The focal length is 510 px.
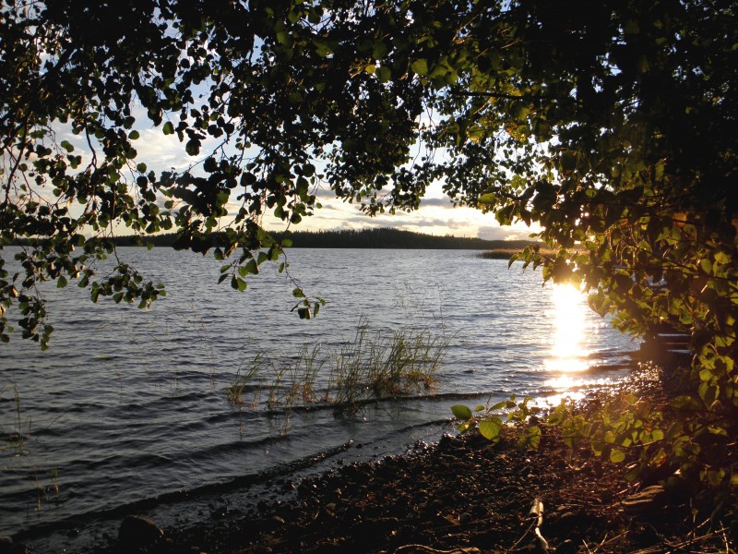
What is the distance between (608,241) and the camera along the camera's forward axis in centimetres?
294

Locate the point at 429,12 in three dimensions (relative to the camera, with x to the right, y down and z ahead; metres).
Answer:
(0.32, -1.41, 2.71)

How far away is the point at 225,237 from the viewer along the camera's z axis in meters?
3.32

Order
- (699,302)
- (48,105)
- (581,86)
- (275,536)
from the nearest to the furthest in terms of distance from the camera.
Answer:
(581,86), (699,302), (48,105), (275,536)

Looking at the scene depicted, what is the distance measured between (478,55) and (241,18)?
132 centimetres

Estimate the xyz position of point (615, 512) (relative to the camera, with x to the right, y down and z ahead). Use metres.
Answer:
(2.67, 2.55, 5.50)

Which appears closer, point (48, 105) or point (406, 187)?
point (48, 105)

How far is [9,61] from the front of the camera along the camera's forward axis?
476 centimetres

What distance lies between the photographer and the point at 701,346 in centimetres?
272

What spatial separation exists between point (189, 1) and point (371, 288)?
41.3 m

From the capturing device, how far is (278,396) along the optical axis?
1316cm

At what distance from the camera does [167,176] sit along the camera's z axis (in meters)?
3.19

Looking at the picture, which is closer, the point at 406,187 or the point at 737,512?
the point at 737,512

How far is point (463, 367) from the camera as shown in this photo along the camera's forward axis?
56.4 feet

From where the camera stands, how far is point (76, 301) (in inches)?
1303

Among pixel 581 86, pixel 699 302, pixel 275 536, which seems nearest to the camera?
pixel 581 86

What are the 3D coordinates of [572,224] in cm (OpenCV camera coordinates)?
(104, -27, 260)

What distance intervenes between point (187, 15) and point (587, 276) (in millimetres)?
2701

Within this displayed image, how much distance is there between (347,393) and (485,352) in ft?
28.8

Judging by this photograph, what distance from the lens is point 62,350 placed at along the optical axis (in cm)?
1867

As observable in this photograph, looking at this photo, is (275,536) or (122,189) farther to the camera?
(275,536)

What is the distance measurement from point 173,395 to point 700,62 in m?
13.4

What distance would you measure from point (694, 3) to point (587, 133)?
7.61 feet
